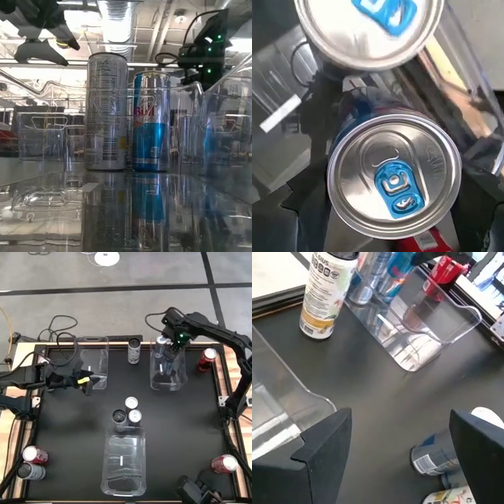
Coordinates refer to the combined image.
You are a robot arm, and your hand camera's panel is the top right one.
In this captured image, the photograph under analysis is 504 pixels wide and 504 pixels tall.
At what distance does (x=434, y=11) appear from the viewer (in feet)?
0.261

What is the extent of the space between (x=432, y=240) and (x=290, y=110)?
0.193 metres

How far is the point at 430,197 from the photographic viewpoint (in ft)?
0.286

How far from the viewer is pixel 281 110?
0.664ft

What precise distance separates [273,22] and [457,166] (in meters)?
0.192

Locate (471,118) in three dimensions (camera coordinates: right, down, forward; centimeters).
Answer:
(9.0, -0.7, 23.1)

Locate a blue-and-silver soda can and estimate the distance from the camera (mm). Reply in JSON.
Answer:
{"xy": [395, 183], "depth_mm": 84}

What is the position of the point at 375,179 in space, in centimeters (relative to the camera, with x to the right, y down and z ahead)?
(-0.1, 2.0, 8.3)

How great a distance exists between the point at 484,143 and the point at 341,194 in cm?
18.8

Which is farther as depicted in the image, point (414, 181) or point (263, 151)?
point (263, 151)

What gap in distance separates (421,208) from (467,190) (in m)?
0.018

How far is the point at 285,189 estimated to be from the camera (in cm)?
6.8

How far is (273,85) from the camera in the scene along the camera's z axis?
0.197m

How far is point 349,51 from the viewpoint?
0.078 meters

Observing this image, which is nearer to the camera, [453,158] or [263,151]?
[453,158]

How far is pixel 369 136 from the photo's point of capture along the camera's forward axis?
0.082 m

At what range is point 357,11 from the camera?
0.250 feet

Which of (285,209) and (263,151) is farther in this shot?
(263,151)
